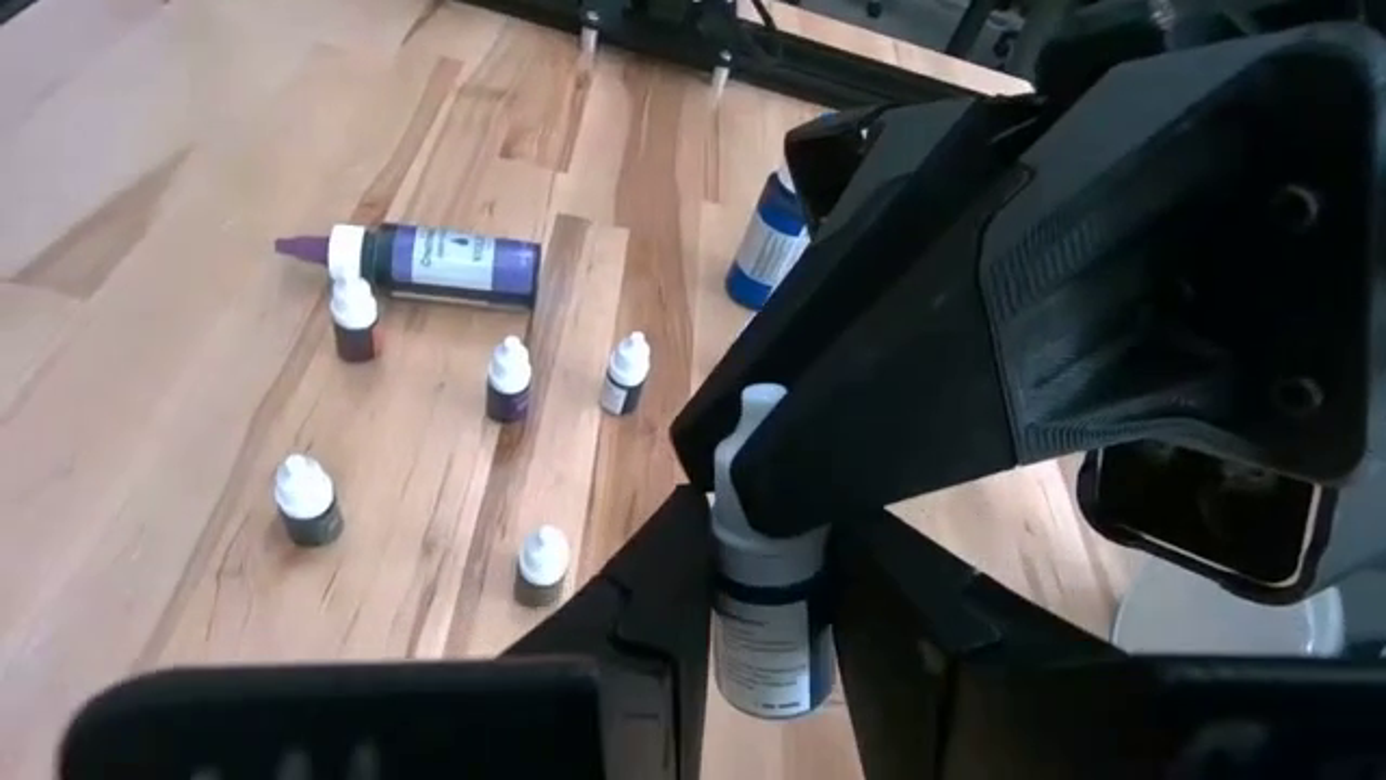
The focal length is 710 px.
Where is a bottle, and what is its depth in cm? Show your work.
Location: (436, 263)
Endpoints: (275, 248), (538, 274)
Apparent span = sqrt((538 - 275)^2 + (274 - 248)^2) = 264 px
Real span: about 12.3 cm
Depth = focal length * real span / apparent span = 710 * 12.3 / 264 = 33.1 cm
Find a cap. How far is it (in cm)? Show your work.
Location: (306, 495)
Endpoints: (303, 456), (303, 518)
Apparent span = 518 - 456 = 62 px
Real span: about 2.2 cm
Depth = focal length * real span / apparent span = 710 * 2.2 / 62 = 25.2 cm
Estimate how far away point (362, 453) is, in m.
0.297
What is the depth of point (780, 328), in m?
0.106
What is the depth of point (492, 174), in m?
0.428
